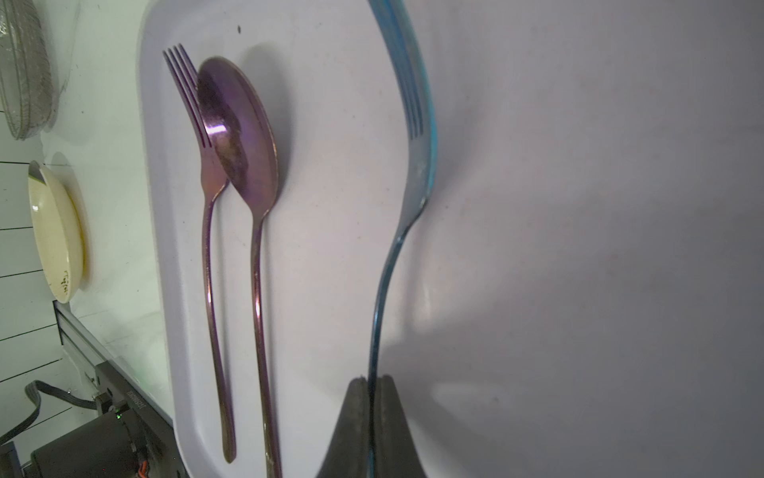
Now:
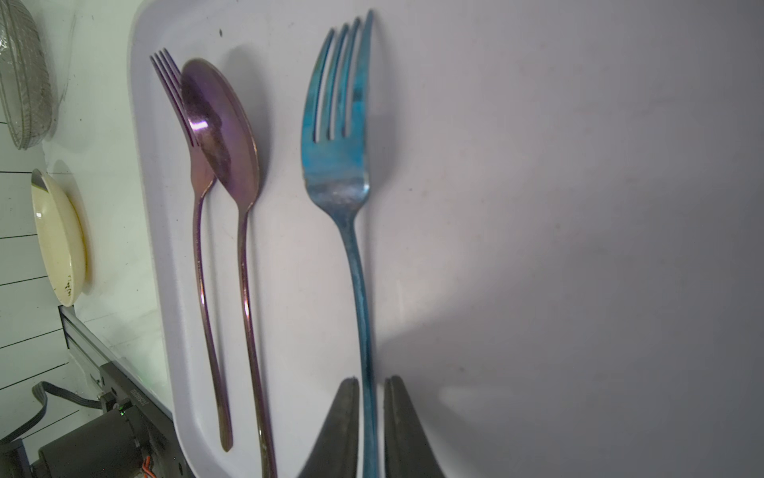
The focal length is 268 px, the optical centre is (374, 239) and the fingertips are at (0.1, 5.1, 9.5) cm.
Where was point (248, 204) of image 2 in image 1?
[263, 212]
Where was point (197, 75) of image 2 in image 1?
[216, 74]
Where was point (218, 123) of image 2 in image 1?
[235, 126]
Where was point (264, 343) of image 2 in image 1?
[275, 357]
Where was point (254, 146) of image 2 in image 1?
[274, 151]
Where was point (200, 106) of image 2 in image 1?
[217, 107]
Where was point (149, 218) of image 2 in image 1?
[155, 219]
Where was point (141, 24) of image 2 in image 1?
[152, 17]
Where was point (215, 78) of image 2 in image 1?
[236, 78]
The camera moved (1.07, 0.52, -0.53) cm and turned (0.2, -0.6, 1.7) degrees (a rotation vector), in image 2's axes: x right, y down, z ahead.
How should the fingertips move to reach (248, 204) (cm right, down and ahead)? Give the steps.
In image 1: (263, 212)
Lens distortion: small
Corrected for the turn = (263, 212) rotated by (-0.2, 0.6, -1.7) degrees = (266, 216)
Disparity in x = 266 - 248 = 18 px
Pixels from centre = 266 - 374 = -108 px
Depth = (focal length * move right - pixels from centre * move ahead) / disparity = (268 * 1.07 - (-108) * (-0.53)) / 18 = (286.76 - 57.24) / 18 = 229.52 / 18 = 12.8 cm
Right of the camera ~ -6.1 cm
Down from the camera ~ -1.5 cm
Offset = (right, down, depth) - fingertips = (-6.1, -1.5, 12.8) - (0.1, 5.1, 9.5) = (-6.2, -6.6, 3.3) cm
Would the fingertips close on that exact spot? no
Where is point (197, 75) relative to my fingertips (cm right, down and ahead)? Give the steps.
In image 1: (216, 74)
Lens distortion: small, but non-square pixels can throw off triangulation
Depth ~ 10.4 cm
Right of the camera ~ -6.9 cm
Down from the camera ~ -5.9 cm
Offset = (right, down, depth) - fingertips = (-6.9, -5.9, 10.4) - (0.1, 5.1, 9.5) = (-7.0, -11.0, 0.9) cm
Would the fingertips close on that exact spot? no
